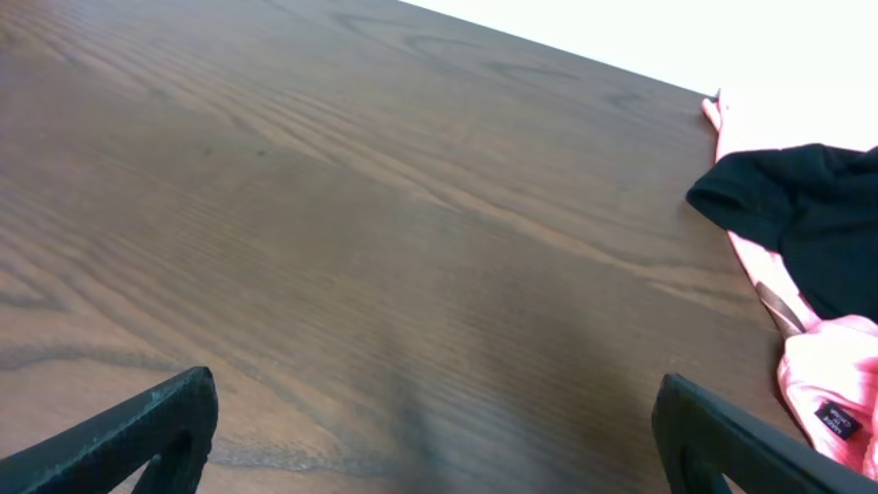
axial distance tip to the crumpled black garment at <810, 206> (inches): 9.7
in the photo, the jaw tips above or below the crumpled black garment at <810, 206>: below
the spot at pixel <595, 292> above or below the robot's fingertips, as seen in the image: above
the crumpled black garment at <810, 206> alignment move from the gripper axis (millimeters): right: 282 / down: 41
